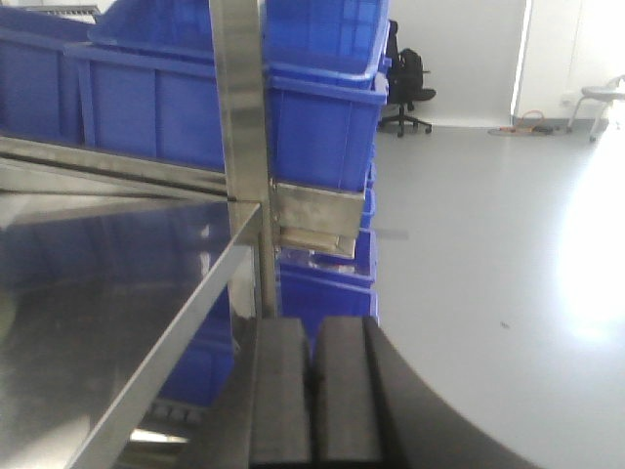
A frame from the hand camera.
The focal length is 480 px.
Q: Of the two, the spot at (531, 352) and the spot at (469, 254), which one is farther back?
[a] the spot at (469, 254)
[b] the spot at (531, 352)
A: [a] the spot at (469, 254)
Q: Would the spot at (231, 299) be farther from the viewpoint than the spot at (590, 420)?
[a] No
[b] Yes
A: [a] No
Q: How far away from the viewer does the spot at (270, 99) sit?
[a] 103 cm
[b] 67 cm
A: [b] 67 cm
Q: What's the camera's distance to the spot at (283, 226)?
[a] 75 cm
[b] 48 cm
A: [a] 75 cm
Q: How far from the camera would you say the spot at (600, 206) is?
[a] 442 cm
[b] 170 cm
[c] 713 cm
[d] 274 cm
A: [d] 274 cm
